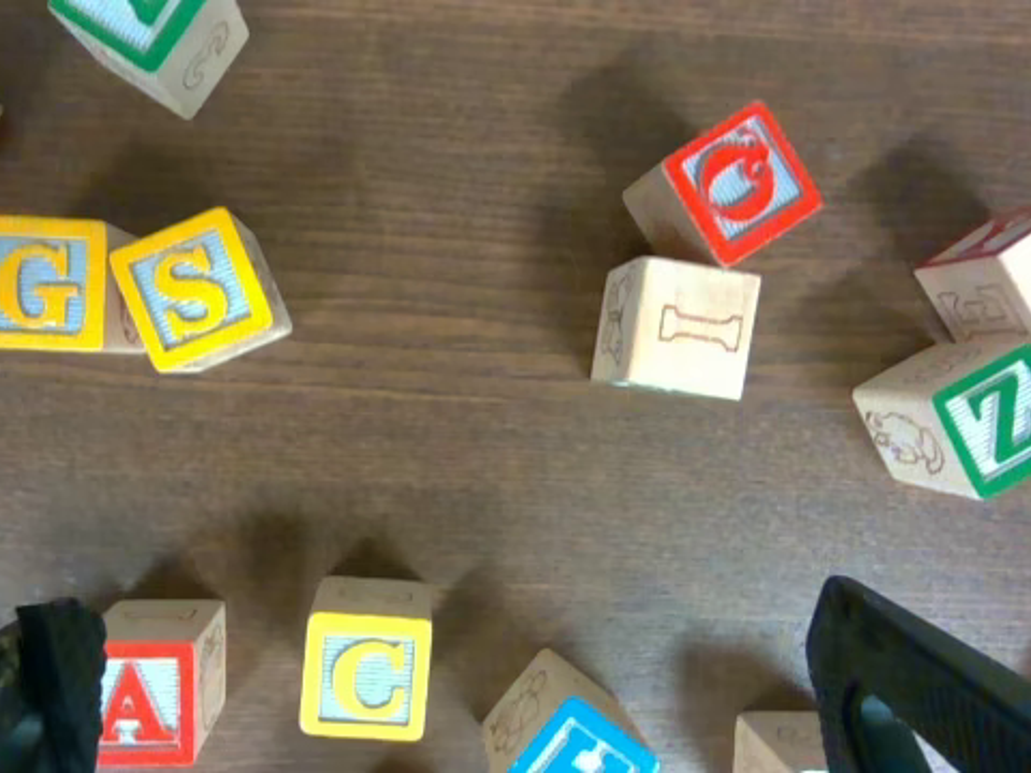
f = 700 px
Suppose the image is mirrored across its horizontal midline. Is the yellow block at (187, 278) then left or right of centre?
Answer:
left
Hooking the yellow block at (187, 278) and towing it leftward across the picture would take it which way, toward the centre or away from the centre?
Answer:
away from the centre
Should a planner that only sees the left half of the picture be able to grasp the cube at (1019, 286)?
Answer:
no
